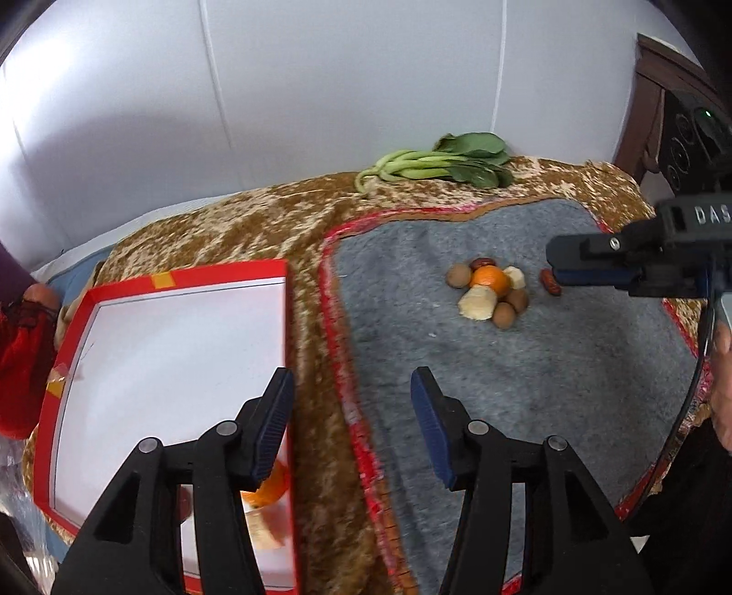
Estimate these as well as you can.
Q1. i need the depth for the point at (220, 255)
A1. 0.277 meters from the camera.

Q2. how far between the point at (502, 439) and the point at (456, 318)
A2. Close to 0.177 meters.

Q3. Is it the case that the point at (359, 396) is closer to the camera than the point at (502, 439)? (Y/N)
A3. N

